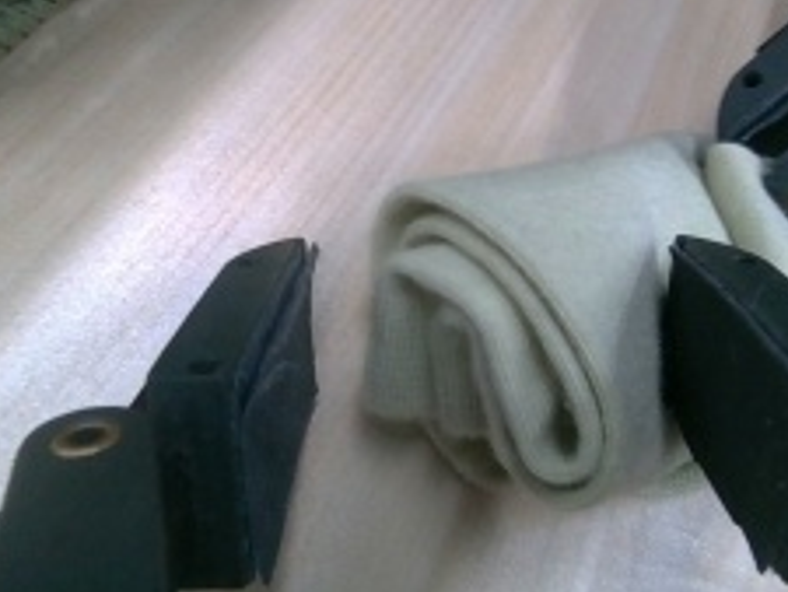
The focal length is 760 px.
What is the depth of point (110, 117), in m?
0.117
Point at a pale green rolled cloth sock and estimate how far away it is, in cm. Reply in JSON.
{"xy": [530, 338], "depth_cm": 8.4}
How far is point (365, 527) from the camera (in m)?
0.102
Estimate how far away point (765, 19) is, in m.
0.182
